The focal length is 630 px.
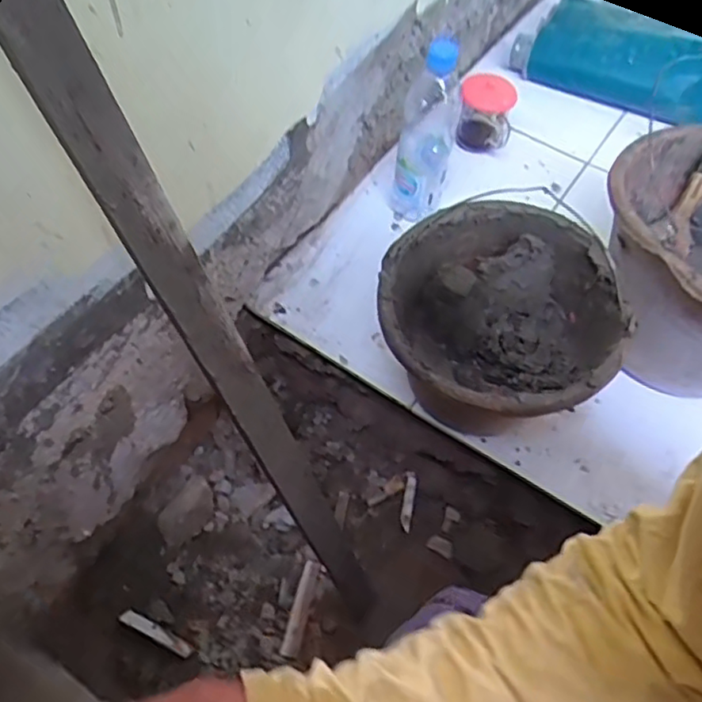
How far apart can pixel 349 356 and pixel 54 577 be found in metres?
0.41

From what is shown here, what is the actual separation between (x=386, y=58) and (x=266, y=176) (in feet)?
0.89

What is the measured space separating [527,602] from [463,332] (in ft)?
1.15

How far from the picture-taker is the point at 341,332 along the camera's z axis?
0.77 metres

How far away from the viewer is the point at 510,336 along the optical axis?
666 mm

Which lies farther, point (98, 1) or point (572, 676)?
point (98, 1)

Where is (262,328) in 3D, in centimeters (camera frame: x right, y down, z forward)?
(-11.7, -3.0, 83.6)

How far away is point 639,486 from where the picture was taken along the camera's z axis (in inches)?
26.53

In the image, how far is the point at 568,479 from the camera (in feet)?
2.21

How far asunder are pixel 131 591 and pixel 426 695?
0.53 meters

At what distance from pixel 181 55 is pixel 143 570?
1.883 feet

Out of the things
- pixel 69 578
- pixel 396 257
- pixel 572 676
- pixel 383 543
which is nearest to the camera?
pixel 572 676

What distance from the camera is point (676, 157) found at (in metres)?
0.72

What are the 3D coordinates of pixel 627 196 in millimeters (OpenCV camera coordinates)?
(327, -183, 748)

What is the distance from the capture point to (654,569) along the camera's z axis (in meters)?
0.34

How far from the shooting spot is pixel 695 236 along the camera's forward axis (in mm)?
783

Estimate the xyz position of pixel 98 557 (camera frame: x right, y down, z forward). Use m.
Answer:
(-0.299, 0.245, 0.751)

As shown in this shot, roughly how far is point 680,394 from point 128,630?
0.68 m

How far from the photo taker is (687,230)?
2.537 feet

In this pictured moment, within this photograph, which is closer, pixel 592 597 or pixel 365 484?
pixel 592 597

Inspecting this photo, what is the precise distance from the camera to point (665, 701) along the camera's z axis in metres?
0.33

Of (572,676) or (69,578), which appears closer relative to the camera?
(572,676)

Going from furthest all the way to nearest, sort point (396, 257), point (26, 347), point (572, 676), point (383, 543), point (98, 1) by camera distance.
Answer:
point (383, 543) > point (396, 257) > point (26, 347) > point (98, 1) > point (572, 676)
